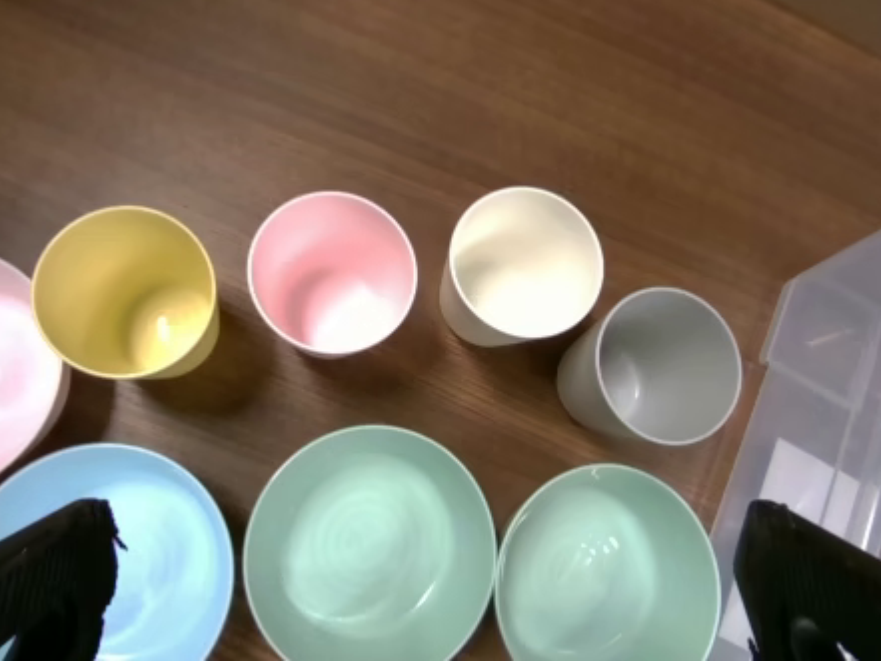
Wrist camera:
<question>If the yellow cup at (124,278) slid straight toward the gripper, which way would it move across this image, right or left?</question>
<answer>right</answer>
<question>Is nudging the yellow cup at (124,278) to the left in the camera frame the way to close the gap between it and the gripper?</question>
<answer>no</answer>
